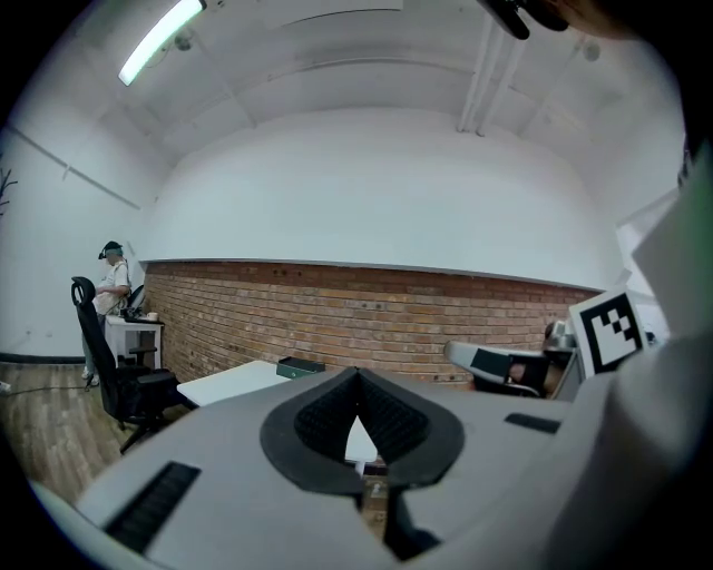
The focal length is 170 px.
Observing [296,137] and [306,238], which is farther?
[296,137]

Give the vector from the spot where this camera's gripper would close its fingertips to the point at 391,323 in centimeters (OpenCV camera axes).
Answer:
(21.0, 18.2, 88.2)

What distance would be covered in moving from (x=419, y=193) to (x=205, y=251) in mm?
1686

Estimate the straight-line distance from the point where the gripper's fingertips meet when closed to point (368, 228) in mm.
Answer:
941

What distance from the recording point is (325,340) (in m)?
1.013

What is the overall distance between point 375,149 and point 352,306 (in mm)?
1190

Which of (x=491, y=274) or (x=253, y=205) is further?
(x=253, y=205)

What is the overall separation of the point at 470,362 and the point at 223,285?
159.1 centimetres

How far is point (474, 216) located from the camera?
913 mm

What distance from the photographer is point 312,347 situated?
1011 millimetres

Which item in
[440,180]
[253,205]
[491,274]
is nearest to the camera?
[491,274]

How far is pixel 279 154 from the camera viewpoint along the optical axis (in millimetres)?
1193

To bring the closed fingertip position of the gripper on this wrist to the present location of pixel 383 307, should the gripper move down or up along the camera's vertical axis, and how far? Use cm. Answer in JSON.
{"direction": "down", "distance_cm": 8.9}

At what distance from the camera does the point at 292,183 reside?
1101 mm

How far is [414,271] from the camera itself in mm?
1033

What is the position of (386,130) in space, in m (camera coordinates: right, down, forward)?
(0.259, -1.313, 1.126)

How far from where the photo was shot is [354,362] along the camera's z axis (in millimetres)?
968

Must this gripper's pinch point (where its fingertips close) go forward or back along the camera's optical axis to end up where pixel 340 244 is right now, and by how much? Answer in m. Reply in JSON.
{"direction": "forward", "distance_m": 0.857}

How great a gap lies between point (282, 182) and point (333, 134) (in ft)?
2.114

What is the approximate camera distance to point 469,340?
0.917 m

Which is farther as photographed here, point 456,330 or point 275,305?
point 275,305

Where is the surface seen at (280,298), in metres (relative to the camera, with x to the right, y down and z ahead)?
(-0.518, 0.099, 1.097)

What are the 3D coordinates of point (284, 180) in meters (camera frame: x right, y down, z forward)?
(-0.543, -0.797, 1.115)

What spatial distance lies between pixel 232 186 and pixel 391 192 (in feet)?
4.578

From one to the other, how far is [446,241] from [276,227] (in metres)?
1.078

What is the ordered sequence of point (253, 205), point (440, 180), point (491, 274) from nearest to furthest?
point (491, 274) → point (440, 180) → point (253, 205)

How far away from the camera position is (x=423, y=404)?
0.061 metres
